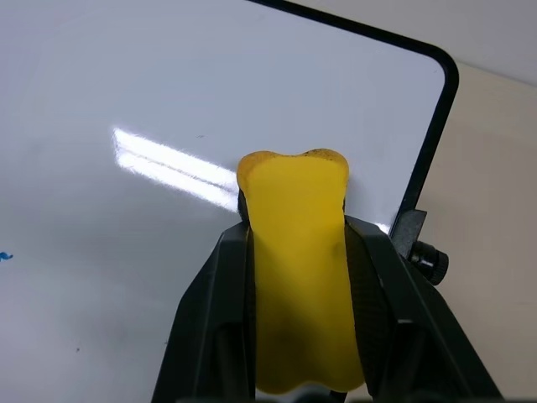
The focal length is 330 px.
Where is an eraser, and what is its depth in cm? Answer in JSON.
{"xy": [297, 260], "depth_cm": 9.1}
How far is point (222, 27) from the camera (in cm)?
13.0
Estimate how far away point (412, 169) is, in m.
0.118
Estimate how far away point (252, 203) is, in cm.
9.7
